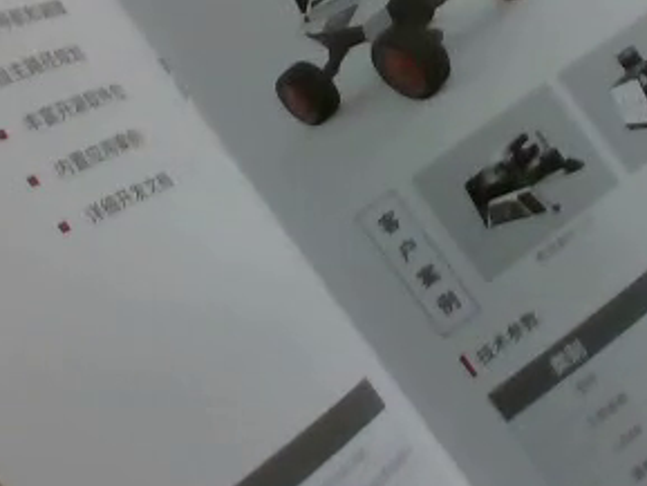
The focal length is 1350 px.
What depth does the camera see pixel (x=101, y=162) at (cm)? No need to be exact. 30 centimeters
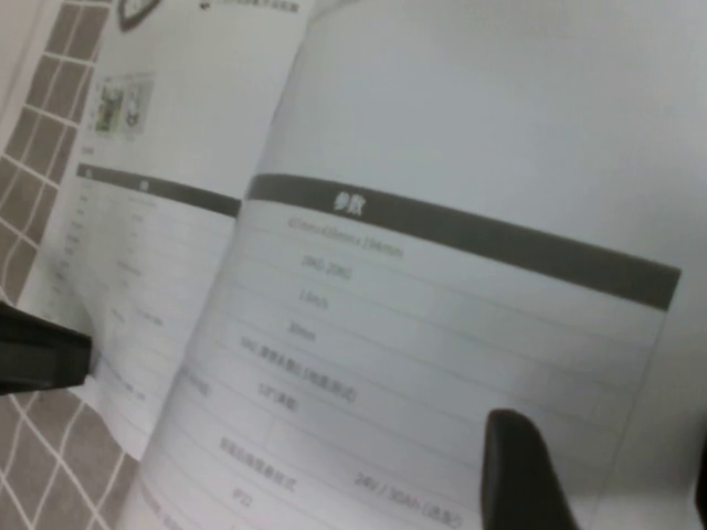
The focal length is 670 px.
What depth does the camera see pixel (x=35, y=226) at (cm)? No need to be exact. 42 centimeters
